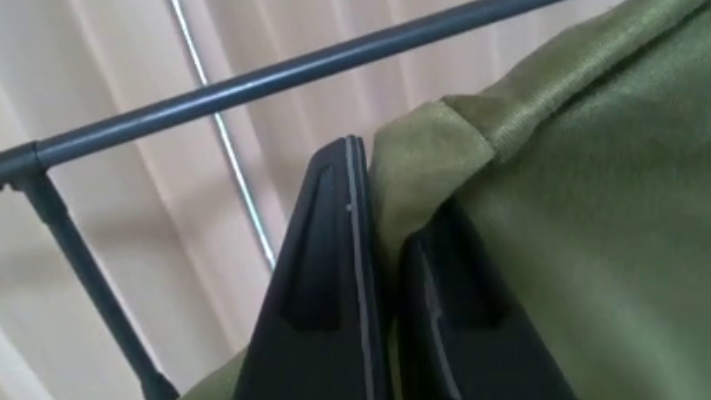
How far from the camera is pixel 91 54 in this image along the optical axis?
0.55 meters

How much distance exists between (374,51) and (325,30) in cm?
27.2

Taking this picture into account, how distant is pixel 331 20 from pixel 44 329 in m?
0.54

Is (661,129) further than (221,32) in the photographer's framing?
No

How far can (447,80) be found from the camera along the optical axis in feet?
2.19

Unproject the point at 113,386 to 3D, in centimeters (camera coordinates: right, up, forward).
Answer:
(-34.6, -26.6, 79.1)

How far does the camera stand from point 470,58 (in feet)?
2.18

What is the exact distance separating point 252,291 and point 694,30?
0.68m

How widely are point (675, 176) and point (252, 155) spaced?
0.53 meters

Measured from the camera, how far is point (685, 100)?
148 mm

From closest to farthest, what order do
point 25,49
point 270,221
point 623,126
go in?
point 623,126 < point 25,49 < point 270,221

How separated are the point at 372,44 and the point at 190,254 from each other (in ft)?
1.48

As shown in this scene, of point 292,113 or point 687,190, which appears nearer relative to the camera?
point 687,190

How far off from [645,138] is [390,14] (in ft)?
1.65

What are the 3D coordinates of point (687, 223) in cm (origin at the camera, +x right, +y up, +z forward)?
(9.2, -0.6, 15.9)

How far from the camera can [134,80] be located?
1.856ft

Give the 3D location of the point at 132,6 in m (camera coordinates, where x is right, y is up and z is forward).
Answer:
(-0.218, 0.190, 0.530)

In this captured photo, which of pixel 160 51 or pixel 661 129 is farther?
pixel 160 51

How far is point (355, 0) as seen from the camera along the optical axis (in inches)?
23.28

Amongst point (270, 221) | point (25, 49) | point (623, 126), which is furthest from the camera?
point (270, 221)

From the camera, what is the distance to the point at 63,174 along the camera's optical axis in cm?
60.7

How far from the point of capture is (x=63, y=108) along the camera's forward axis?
22.38 inches

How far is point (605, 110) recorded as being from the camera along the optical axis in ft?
0.46
